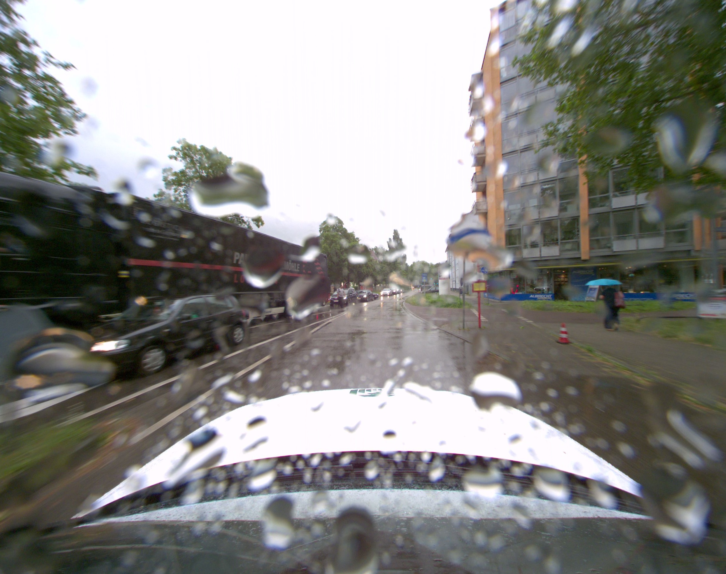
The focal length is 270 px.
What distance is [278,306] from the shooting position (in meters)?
14.5

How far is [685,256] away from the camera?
51.4 feet

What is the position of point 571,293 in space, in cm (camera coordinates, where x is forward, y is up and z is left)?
(1976, -58, -1478)

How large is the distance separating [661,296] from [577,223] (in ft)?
21.4

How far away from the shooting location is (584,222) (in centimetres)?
1819

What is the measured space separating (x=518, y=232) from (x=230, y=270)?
823 inches

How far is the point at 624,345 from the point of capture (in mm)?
6607

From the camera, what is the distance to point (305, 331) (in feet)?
30.5

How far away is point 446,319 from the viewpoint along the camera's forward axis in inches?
380

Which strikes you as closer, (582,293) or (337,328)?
(337,328)

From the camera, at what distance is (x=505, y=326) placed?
10.0 meters

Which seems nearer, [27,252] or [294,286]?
[27,252]

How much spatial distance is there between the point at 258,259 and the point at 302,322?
3.61m

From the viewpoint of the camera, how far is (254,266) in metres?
11.3

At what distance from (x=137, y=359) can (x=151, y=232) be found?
440 centimetres

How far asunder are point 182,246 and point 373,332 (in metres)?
6.60

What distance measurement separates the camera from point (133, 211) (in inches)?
277

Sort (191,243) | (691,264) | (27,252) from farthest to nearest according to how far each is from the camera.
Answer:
(691,264), (191,243), (27,252)

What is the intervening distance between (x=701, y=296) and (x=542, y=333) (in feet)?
17.5

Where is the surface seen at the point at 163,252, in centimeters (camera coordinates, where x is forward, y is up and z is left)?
(774, 91, 583)

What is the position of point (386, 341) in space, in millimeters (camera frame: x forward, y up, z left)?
(7593, -1549, -509)

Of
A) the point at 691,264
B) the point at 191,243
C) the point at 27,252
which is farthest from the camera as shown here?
the point at 691,264

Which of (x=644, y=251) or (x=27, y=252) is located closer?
(x=27, y=252)
